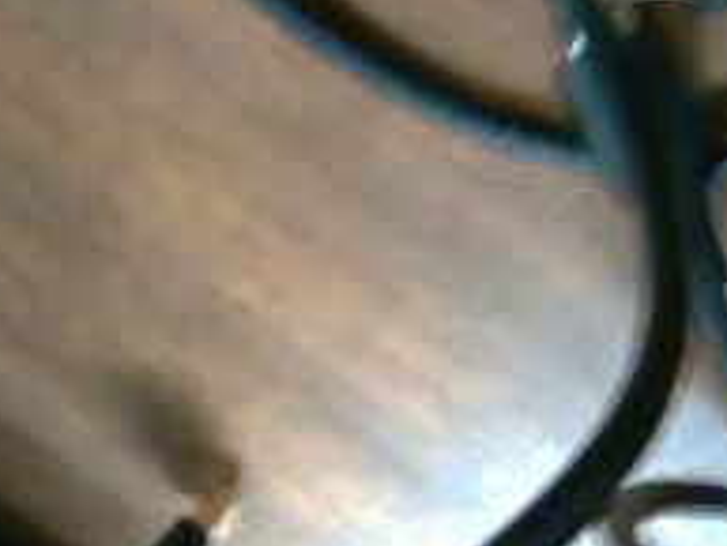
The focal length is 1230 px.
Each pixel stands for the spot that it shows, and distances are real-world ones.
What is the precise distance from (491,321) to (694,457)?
4.1 centimetres

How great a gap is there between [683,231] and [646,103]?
2.1 cm

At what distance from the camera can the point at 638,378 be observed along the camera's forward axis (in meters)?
0.21

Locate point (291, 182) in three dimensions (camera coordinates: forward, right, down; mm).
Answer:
(211, -13, -15)

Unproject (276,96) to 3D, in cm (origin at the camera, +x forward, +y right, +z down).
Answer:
(20.6, -1.5, -2.9)

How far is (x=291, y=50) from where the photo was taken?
20.3cm

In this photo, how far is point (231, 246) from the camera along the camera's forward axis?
8.53 inches

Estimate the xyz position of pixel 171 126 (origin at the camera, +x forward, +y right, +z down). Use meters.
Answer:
(0.210, -0.033, -0.025)

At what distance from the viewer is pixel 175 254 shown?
21.8 cm

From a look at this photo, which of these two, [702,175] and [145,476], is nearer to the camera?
[702,175]

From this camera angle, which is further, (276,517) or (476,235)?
(276,517)

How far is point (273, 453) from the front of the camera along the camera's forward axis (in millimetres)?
231

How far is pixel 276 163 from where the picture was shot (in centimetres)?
21.0

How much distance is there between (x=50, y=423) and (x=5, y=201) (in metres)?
0.05

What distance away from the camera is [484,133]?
7.99 inches

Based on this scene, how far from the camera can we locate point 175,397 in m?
0.23

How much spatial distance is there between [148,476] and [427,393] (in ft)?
0.19

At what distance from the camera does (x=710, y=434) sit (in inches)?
8.60

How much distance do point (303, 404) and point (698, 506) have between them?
0.228 ft

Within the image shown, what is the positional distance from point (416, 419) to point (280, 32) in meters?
0.07
